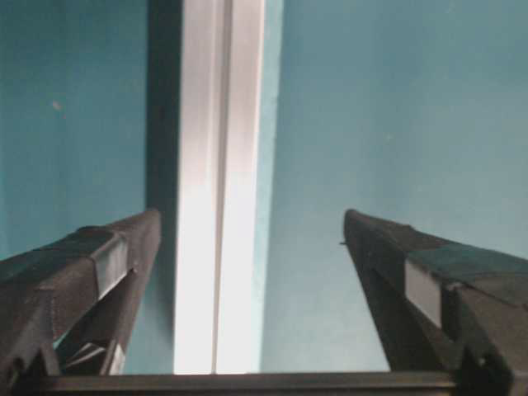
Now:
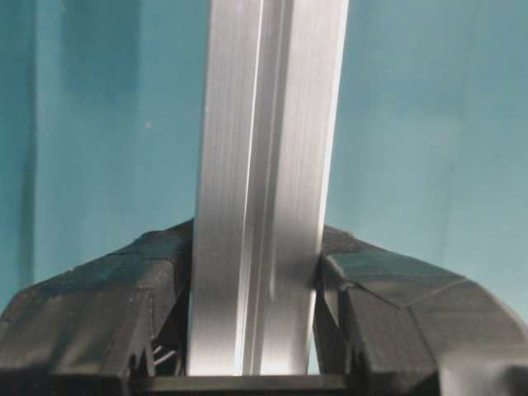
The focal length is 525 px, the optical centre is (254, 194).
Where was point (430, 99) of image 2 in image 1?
out of view
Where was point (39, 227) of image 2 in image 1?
out of view
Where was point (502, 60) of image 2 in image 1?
out of view
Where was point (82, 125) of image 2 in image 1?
out of view
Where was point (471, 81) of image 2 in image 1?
out of view
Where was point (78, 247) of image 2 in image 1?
out of view
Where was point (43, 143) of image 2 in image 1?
out of view
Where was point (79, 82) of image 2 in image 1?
out of view
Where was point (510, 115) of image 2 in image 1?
out of view
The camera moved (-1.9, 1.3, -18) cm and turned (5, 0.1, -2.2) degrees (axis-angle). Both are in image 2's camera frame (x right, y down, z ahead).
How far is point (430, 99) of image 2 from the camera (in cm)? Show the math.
Match in image 1: out of view, so can't triangulate
Depth ~ 39.6 cm
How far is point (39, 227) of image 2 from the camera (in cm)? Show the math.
Match in image 1: out of view, so can't triangulate
Depth ~ 39.7 cm
